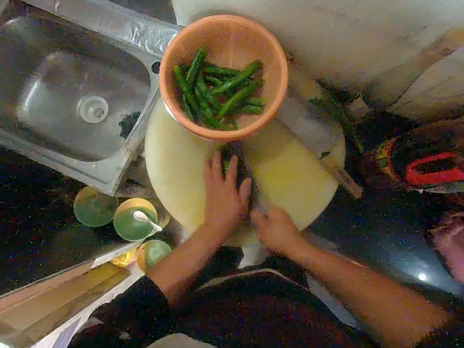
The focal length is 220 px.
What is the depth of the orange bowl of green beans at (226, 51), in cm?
47.7
